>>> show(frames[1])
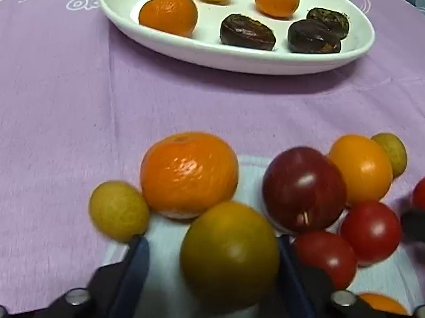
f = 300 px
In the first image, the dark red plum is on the right.
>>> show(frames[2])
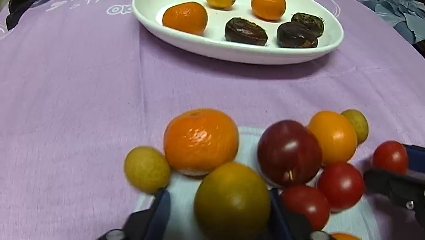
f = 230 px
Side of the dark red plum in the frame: right.
